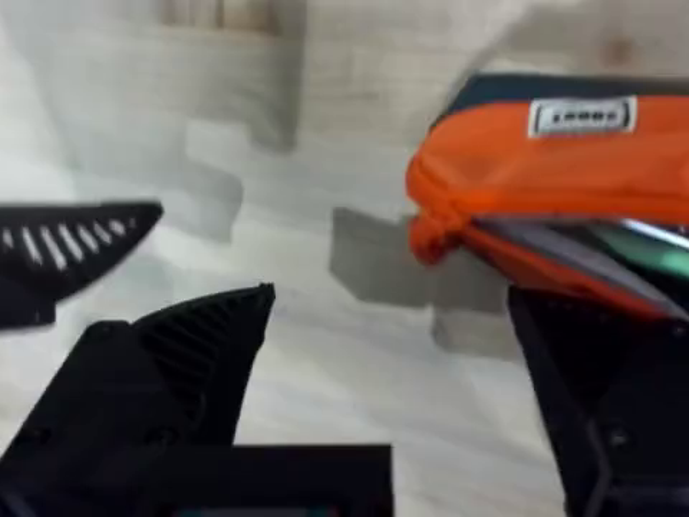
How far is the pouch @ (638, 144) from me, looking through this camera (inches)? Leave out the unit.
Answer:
6.5
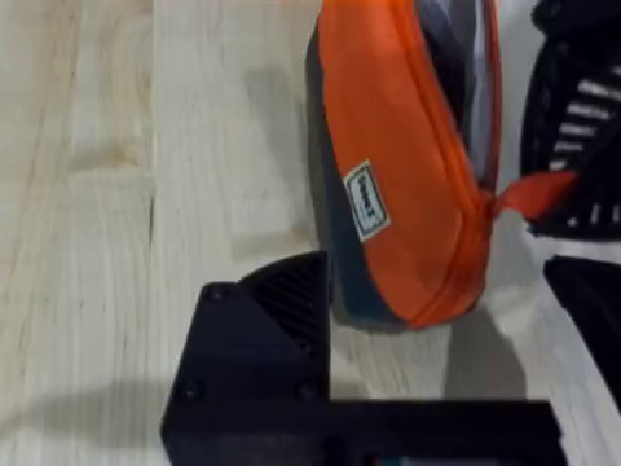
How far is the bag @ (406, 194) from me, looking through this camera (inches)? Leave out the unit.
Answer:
8.6
